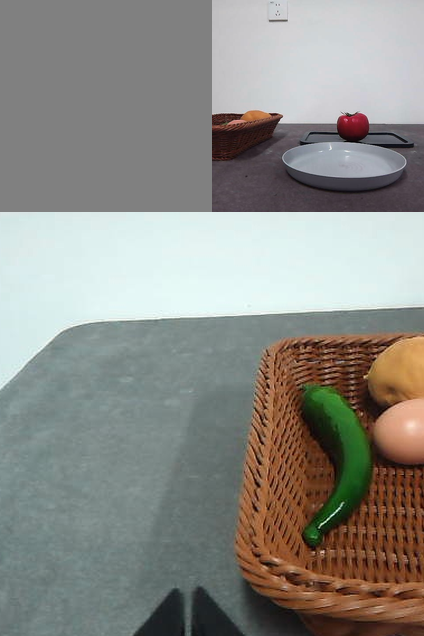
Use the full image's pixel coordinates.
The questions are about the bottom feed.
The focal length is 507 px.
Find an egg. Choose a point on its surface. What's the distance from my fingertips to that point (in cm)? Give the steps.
Where the fingertips would meet: at (192, 603), depth ≈ 12.3 cm
Egg: at (417, 430), depth ≈ 32.6 cm
Forward = object depth − fingertip depth = 32.6 − 12.3 = 20.3 cm
Right of the fingertips ≈ 14.5 cm
Down from the fingertips ≈ -6.2 cm
Total distance = √(forward² + right² + down²) = √(20.3² + 14.5² + (-6.2)²) = 25.7 cm
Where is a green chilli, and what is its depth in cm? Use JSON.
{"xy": [339, 459], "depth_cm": 32.9}
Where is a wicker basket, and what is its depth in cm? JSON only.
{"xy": [270, 560], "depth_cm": 21.2}
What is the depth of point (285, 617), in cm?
26.2
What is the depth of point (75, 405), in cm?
50.3
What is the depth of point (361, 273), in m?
0.663
